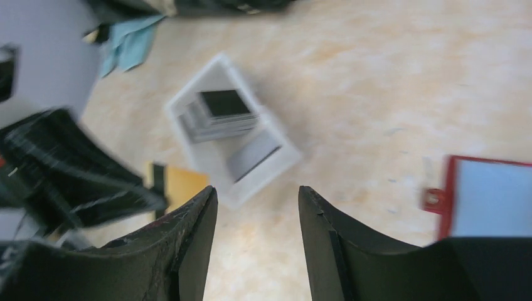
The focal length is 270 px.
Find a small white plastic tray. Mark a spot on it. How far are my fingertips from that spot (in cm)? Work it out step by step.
Where the fingertips would meet: at (258, 189), depth ≈ 14.9 cm
Small white plastic tray: at (218, 78), depth ≈ 39.3 cm
Forward = object depth - fingertip depth = 39.3 - 14.9 = 24.4 cm
Right of the fingertips ≈ -6.5 cm
Down from the fingertips ≈ -12.8 cm
Total distance = √(forward² + right² + down²) = √(24.4² + (-6.5)² + (-12.8)²) = 28.3 cm
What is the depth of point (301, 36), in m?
0.41
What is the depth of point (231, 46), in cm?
47.6
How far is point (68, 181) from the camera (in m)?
0.22
